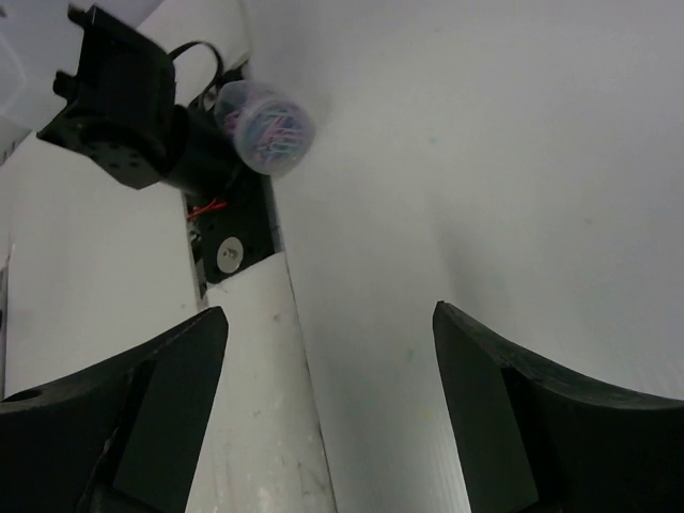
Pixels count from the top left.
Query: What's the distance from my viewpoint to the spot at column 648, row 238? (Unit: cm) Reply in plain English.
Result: Around 19.7 centimetres.
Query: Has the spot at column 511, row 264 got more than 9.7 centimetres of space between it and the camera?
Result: Yes.
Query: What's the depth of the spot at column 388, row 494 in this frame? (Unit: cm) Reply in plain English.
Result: Looks like 24.1 centimetres.
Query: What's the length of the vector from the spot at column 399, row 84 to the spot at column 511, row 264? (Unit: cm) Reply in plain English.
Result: The distance is about 15.2 centimetres.
